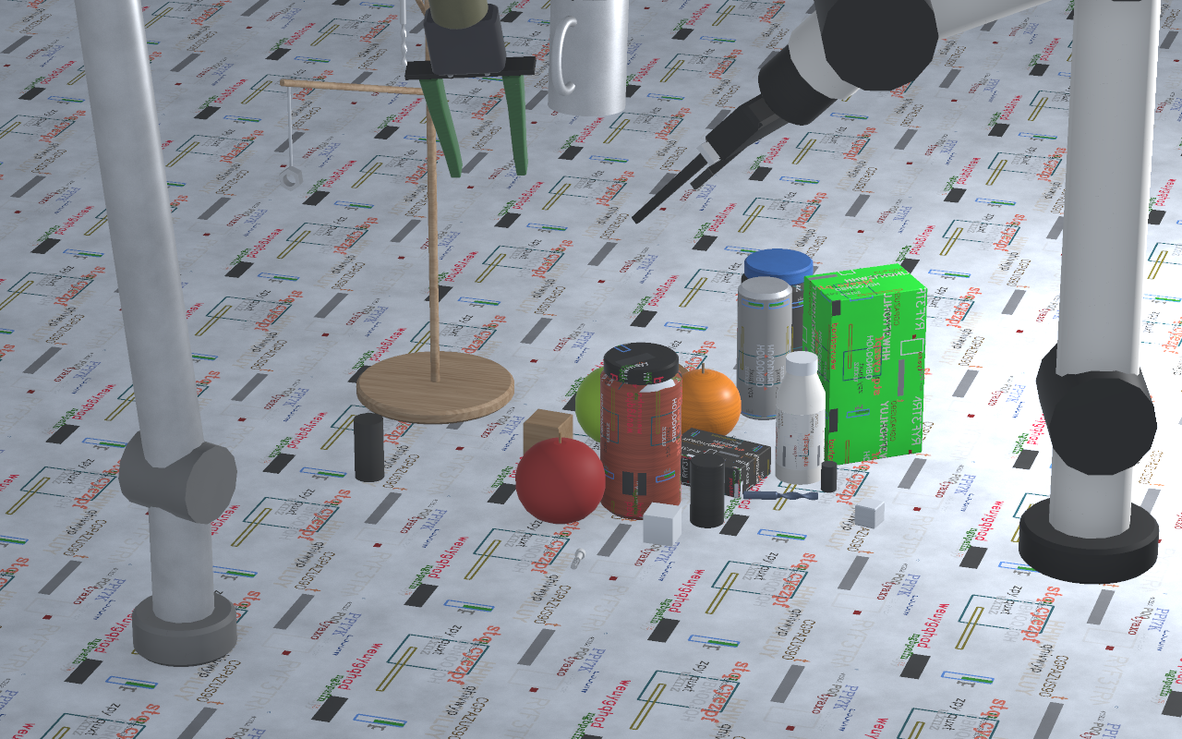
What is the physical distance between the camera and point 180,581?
11.485 feet

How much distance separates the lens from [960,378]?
4.096 metres

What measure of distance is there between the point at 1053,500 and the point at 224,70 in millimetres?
1620

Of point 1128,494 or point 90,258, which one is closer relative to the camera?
point 1128,494

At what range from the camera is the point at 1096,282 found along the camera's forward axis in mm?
3574

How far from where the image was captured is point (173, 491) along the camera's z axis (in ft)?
11.320

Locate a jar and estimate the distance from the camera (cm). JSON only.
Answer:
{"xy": [640, 428], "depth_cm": 374.6}

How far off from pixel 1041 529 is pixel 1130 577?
91mm

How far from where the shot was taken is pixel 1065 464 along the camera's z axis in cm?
365.7

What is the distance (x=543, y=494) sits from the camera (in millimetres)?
3739

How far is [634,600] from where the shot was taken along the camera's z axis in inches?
143.06

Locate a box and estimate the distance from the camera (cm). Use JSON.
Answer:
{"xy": [868, 359], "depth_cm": 386.8}

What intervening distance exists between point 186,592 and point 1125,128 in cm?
90.3

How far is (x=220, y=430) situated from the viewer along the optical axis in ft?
13.045

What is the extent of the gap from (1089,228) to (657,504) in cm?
48.9

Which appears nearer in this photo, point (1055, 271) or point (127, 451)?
point (127, 451)

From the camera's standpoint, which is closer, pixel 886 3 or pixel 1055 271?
pixel 886 3

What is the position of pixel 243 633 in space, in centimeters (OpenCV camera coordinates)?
(-30.5, 23.1, 357.5)

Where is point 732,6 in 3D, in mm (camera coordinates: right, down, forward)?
(181, -463, 5197)
